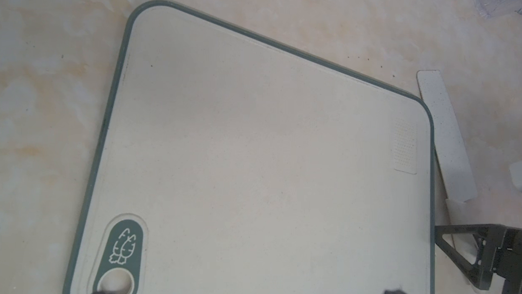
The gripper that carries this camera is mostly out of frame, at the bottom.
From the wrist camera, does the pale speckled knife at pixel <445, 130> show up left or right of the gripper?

Hmm, right.

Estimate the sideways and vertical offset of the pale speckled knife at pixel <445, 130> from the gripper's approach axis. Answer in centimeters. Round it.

Go 31 centimeters right and 10 centimeters down.

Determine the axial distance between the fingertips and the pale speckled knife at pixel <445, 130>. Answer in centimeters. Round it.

30 centimeters or so.

